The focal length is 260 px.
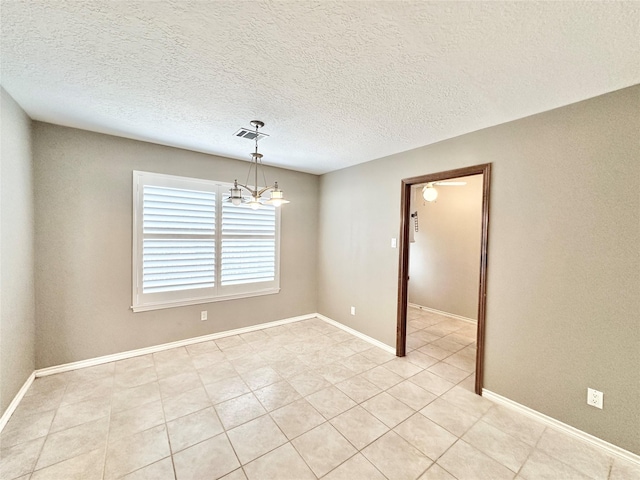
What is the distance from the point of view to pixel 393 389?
2588 millimetres

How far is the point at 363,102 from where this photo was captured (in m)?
2.12

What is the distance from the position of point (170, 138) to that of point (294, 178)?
1934mm

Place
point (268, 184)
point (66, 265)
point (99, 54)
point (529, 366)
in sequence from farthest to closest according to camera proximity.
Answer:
point (268, 184) > point (66, 265) > point (529, 366) > point (99, 54)

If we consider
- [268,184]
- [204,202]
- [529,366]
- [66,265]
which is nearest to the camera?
[529,366]

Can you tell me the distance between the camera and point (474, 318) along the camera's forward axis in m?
4.62

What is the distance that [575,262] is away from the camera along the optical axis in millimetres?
2020

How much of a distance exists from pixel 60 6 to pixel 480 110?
9.10 ft

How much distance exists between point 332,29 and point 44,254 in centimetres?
342

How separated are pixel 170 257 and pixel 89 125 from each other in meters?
1.62

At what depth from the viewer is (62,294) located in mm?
2766

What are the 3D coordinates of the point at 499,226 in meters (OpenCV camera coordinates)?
(1.69, -0.13, 2.46)

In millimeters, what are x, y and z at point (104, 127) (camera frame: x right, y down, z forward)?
(-2270, -1185, 2746)

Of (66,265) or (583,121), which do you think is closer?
(583,121)

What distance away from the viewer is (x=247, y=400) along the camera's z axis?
2367mm

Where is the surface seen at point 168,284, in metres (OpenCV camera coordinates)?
(-1.92, 0.57, 3.31)

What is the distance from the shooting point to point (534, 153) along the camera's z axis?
7.32ft

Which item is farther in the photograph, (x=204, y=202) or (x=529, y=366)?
(x=204, y=202)

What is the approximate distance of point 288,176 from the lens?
439cm

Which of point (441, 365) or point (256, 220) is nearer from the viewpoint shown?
point (441, 365)

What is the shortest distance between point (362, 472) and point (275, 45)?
266 centimetres

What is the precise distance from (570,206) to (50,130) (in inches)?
191

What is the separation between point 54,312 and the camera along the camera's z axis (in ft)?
8.98
